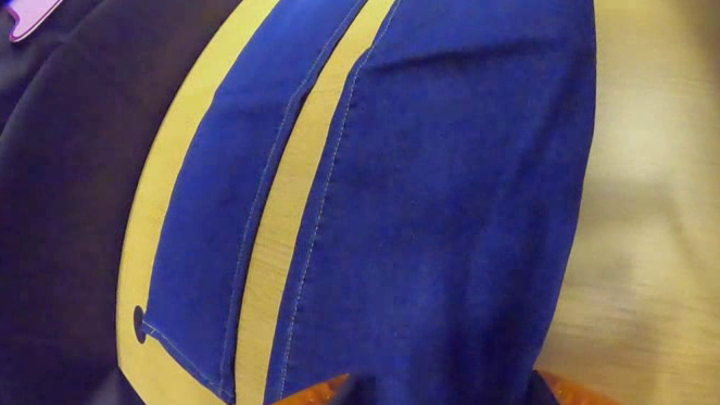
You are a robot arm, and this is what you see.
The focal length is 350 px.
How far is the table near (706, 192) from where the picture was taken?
About 9.1 cm.
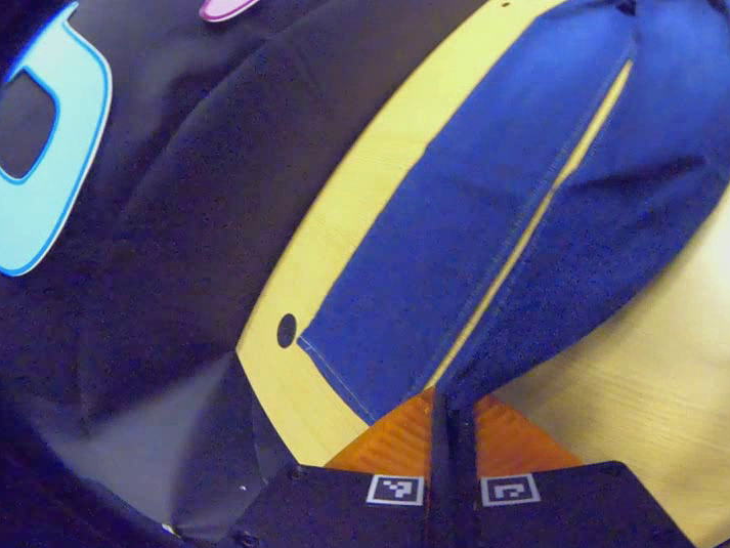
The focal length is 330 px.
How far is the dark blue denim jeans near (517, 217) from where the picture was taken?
About 24.3 cm.
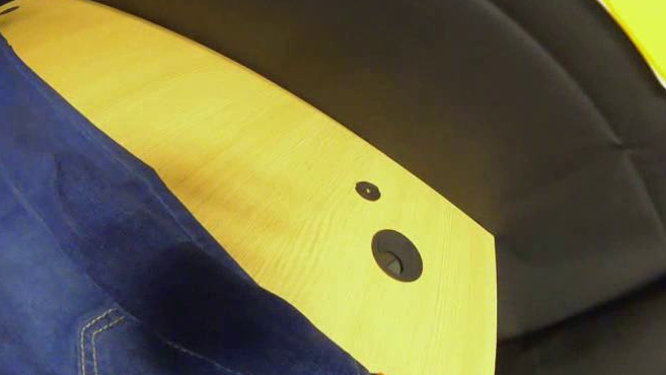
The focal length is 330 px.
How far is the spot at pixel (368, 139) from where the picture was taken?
About 37.4 cm.
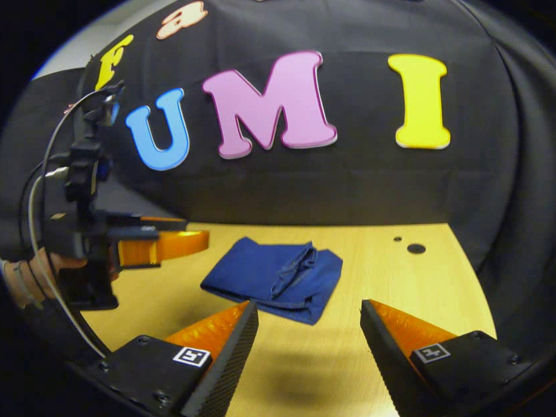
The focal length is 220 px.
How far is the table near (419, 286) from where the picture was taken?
About 36.3 cm.
